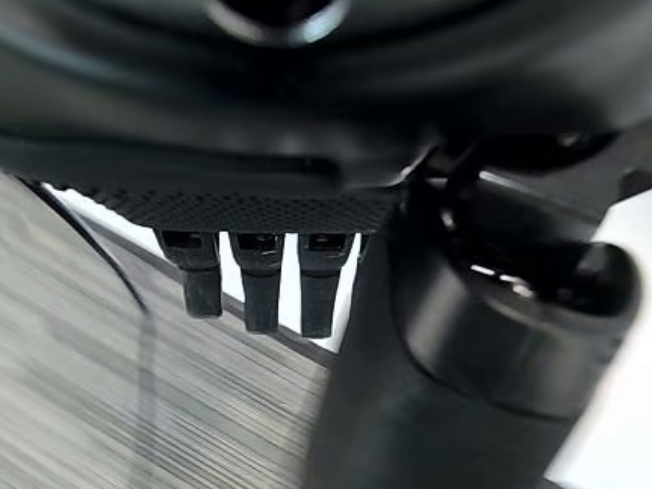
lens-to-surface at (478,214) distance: 64 mm
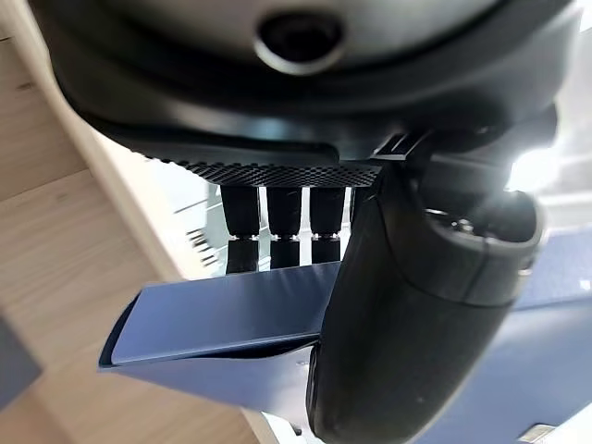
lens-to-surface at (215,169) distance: 87 mm
